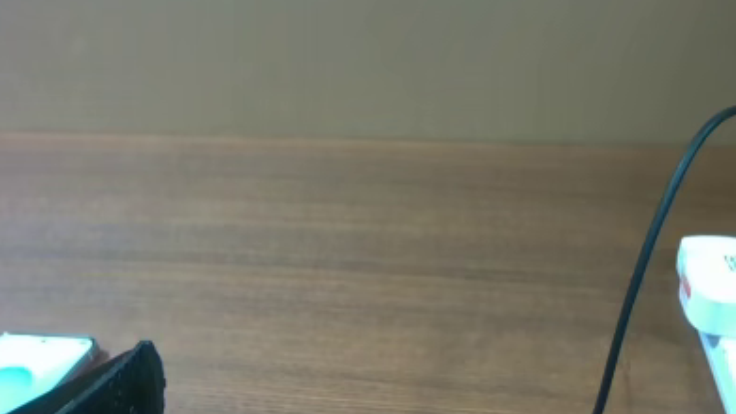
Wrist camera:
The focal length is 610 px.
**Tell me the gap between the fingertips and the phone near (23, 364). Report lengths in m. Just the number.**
0.361

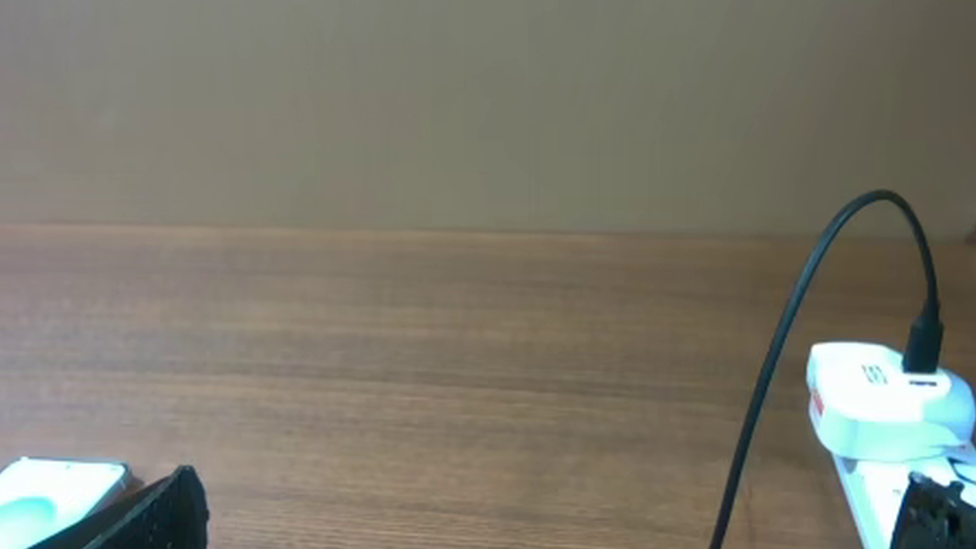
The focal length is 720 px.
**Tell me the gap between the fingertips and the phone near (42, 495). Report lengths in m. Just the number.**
0.363

